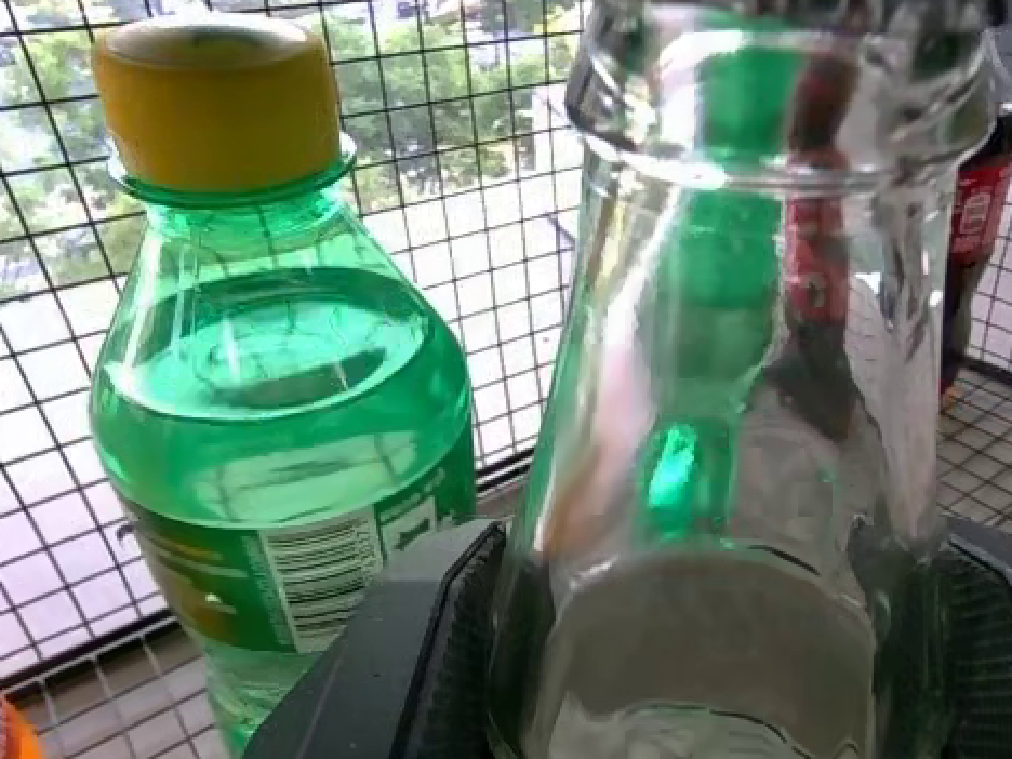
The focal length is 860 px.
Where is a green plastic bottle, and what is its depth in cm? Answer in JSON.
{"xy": [277, 442], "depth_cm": 12.5}
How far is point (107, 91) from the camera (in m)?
0.110
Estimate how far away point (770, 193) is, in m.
0.067
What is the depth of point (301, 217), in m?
0.124
